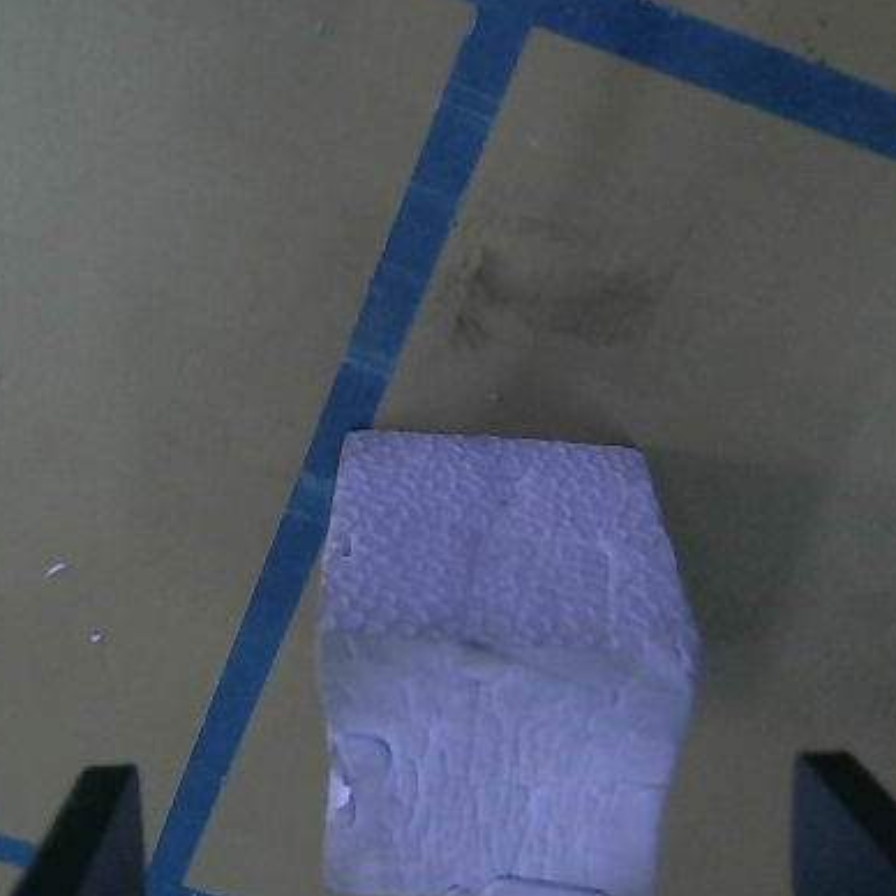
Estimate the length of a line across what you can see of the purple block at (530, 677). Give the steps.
True span ≈ 5.7 cm
Endpoints: (317, 661), (694, 690)
Span in the image = √((694 − 317)² + (690 − 661)²) = 378 px
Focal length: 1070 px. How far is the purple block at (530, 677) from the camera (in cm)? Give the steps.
Distance from the camera = focal length × true span / span in the image = 1070 × 5.7 / 378 = 16.1 cm
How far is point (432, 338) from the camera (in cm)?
20.1
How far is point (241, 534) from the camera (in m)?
0.224
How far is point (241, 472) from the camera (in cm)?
21.7
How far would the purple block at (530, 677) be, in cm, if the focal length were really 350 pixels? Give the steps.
Distance from the camera = focal length × true span / span in the image = 350 × 5.7 / 378 = 5.3 cm
